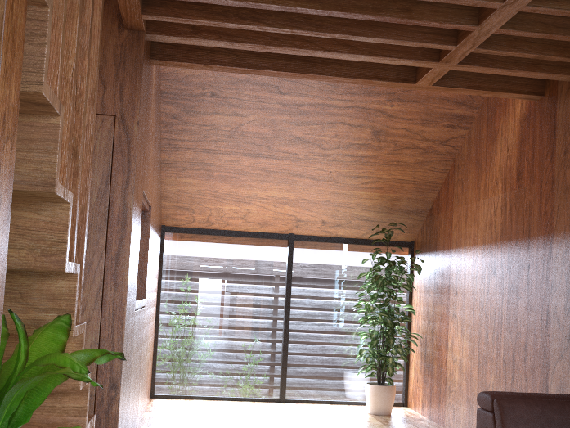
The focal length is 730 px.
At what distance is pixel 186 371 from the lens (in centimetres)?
655

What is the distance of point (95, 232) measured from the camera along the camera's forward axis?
361cm

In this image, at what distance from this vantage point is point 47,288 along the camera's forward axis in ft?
6.65

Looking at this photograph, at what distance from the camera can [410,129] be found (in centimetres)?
568

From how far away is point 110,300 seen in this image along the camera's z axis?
3582 millimetres

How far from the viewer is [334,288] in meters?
6.79

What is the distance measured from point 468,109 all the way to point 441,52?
1.67 m

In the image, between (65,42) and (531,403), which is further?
(531,403)

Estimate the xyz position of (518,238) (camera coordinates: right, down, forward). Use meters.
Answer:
(1.51, 0.16, 4.67)

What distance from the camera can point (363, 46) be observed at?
391cm

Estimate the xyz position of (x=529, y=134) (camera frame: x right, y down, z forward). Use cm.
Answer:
(156, -50, 463)

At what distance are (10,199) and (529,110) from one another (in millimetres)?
4005

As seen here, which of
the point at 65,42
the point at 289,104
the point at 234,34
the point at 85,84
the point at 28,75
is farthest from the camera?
the point at 289,104

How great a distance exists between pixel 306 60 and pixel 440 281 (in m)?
2.60

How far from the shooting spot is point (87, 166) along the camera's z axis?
2.39m

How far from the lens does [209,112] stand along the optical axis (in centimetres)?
549

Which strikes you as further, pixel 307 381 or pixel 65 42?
pixel 307 381

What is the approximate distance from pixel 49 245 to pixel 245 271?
4.89 m

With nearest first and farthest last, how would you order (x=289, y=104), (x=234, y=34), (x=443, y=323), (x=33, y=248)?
1. (x=33, y=248)
2. (x=234, y=34)
3. (x=289, y=104)
4. (x=443, y=323)

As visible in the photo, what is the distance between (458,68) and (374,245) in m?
3.04

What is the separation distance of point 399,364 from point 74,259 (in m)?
4.50

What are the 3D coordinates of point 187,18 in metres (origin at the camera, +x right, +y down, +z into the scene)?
(-0.47, -0.94, 3.53)

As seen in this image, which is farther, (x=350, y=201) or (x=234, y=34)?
(x=350, y=201)
